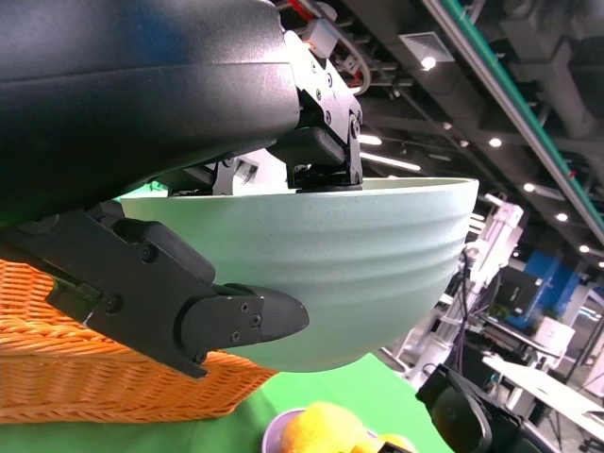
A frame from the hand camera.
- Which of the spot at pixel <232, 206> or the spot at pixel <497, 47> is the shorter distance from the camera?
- For the spot at pixel <232, 206> versus the spot at pixel <497, 47>, closer to the camera is the spot at pixel <232, 206>.
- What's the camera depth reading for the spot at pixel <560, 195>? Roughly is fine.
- In camera coordinates, the spot at pixel <560, 195> has a depth of 5.9 m.
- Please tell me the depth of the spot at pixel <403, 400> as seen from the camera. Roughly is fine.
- The spot at pixel <403, 400> has a depth from the camera of 0.6 m.
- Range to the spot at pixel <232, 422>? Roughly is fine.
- The depth of the spot at pixel <232, 422> is 0.4 m.
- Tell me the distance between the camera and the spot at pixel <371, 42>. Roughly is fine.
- From the lens, the spot at pixel <371, 42> is about 5.0 m away.
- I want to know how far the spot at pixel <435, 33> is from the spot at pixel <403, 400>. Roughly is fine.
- The spot at pixel <403, 400> lies at a distance from the spot at pixel <435, 33> of about 4.1 m.
